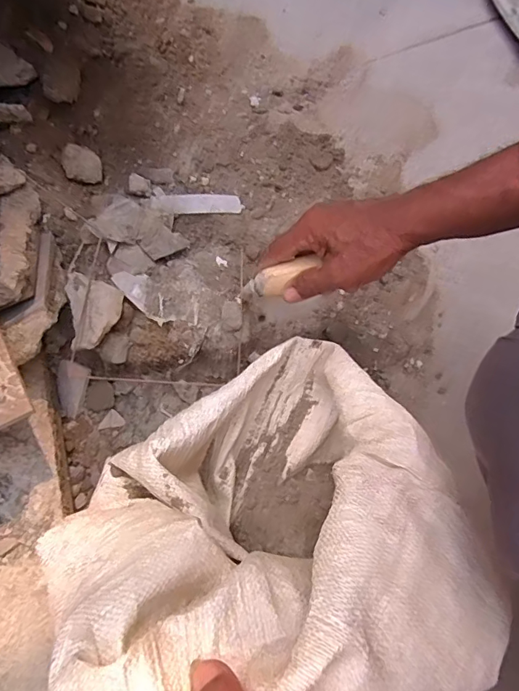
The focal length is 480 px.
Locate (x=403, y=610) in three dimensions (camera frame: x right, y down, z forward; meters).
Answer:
(0.087, 0.159, 0.288)

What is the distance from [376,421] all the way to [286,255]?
0.556 ft

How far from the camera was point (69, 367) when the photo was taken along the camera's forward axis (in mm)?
543

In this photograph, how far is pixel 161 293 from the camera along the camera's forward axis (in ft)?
1.583

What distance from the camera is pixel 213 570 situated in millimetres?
324

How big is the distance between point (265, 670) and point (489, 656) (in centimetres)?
16.0

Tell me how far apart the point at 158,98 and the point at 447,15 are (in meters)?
0.423

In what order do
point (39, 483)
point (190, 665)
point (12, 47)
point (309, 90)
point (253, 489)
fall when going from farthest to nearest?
1. point (309, 90)
2. point (12, 47)
3. point (253, 489)
4. point (39, 483)
5. point (190, 665)

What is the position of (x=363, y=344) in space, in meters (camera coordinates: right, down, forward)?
(0.122, -0.001, 0.564)

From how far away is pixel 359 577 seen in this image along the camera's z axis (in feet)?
0.916

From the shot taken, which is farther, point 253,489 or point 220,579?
point 253,489

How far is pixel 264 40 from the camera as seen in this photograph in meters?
0.674

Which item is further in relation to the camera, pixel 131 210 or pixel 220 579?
pixel 131 210

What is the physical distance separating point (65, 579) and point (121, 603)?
0.301ft

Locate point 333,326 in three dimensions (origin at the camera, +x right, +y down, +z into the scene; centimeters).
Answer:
(8.7, -2.3, 56.6)

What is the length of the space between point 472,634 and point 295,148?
549 millimetres

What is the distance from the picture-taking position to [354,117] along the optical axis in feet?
2.106

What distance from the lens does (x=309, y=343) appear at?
50.0 centimetres

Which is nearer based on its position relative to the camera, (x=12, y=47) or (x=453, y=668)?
(x=453, y=668)

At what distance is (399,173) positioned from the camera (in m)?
0.631

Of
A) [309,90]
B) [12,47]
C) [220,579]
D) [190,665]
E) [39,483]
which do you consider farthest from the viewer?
[309,90]

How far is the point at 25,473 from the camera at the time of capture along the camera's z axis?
17.07 inches

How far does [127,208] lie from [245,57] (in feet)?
0.961
